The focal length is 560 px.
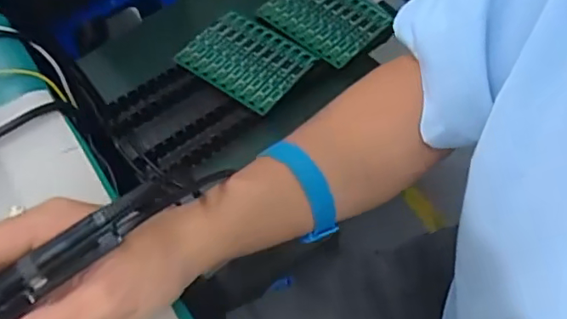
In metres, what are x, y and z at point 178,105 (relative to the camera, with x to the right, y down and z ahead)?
(-0.143, -0.073, 0.766)

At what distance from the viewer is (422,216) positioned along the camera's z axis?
0.603 meters

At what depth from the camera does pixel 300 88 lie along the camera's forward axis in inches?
29.49

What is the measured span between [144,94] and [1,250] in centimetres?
51.5

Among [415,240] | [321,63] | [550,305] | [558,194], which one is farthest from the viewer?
[321,63]

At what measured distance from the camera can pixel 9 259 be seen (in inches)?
11.01

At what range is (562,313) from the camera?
316 millimetres

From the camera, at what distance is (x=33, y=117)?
0.419m

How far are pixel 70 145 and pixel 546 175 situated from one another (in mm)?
321

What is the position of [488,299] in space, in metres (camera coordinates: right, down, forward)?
(0.136, 0.093, 0.373)

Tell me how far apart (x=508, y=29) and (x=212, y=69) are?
48.9cm

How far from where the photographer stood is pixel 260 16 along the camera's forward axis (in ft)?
2.676

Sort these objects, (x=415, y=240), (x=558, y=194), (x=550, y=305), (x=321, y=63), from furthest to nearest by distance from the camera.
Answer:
(x=321, y=63) > (x=415, y=240) > (x=550, y=305) > (x=558, y=194)

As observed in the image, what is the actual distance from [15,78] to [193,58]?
0.342 metres

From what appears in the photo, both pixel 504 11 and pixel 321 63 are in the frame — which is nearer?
pixel 504 11

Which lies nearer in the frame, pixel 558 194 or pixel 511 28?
pixel 558 194

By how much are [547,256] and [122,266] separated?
9.06 inches

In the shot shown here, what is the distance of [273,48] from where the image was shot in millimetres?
779

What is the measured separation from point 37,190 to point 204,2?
24.36 inches

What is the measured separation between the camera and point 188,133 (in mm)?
735

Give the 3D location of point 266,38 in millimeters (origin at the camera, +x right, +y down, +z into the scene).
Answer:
(-24, -170, 791)

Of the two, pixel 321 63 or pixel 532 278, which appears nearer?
pixel 532 278

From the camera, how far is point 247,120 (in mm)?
728
